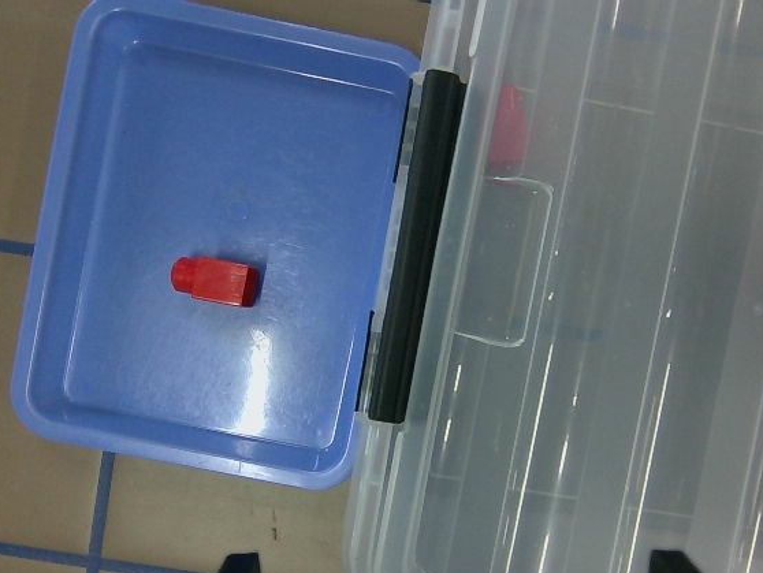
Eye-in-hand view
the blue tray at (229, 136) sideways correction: 15 cm to the left
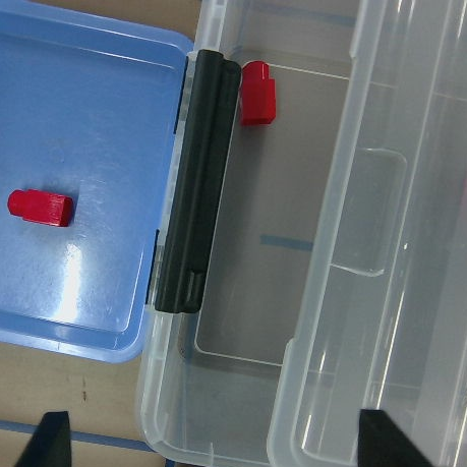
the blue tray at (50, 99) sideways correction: 15 cm to the left
